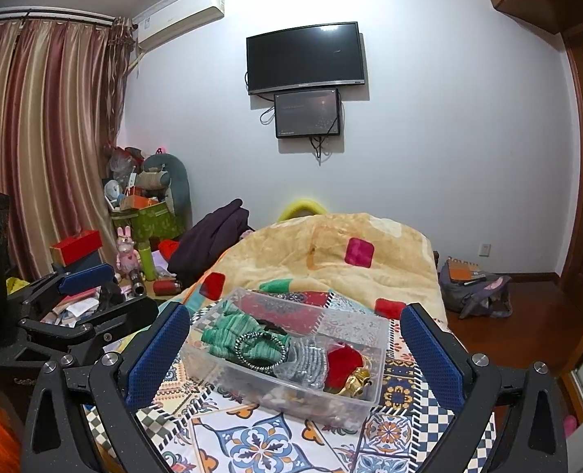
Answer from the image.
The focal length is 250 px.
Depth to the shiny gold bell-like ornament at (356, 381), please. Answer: Roughly 24.1 centimeters.
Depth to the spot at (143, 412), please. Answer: Roughly 23.3 centimeters.
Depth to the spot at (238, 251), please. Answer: Roughly 88.0 centimeters.
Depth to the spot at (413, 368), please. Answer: Roughly 32.0 centimeters.
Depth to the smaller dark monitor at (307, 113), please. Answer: Roughly 136.1 centimeters.
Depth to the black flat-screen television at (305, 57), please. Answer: Roughly 122.9 centimeters.
